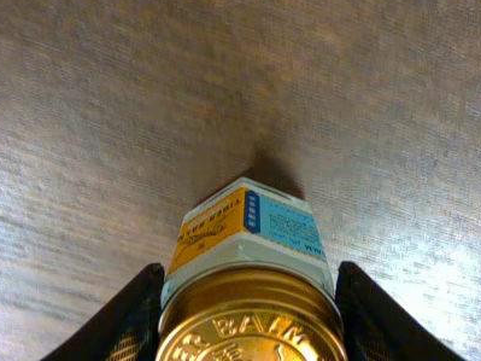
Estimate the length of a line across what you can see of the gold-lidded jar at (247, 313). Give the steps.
Physical size: about 3.5 cm
Edges: (163, 313), (338, 313)
Apparent size = 338 - 163 = 175 px
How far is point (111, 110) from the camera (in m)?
0.113
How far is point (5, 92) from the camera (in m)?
0.111
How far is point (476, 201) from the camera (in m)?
0.124
